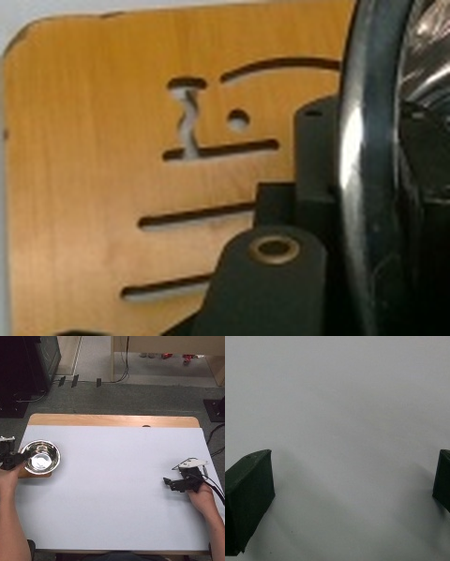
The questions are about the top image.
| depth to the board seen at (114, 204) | 151 millimetres |
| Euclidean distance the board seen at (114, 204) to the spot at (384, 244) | 86 millimetres |
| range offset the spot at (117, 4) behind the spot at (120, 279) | 31 millimetres |
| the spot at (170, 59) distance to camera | 166 millimetres |
